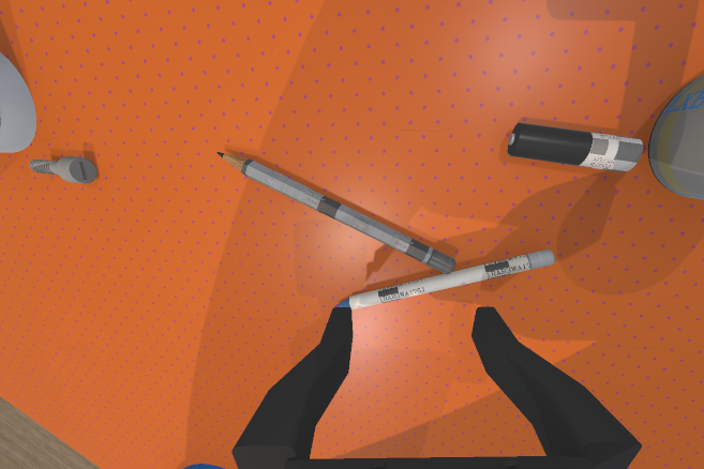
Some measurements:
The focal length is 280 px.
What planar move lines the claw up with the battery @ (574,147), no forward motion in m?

Roughly 0.066m to the right and 0.081m up.

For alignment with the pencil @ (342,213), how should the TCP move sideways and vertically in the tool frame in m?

Slide 0.036m to the left and 0.046m up.

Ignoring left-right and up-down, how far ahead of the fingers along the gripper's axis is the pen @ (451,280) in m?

0.020m from the fingertips.

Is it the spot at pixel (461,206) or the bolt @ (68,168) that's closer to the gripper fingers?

I'd say the spot at pixel (461,206).

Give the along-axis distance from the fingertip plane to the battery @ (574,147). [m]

About 0.016m.

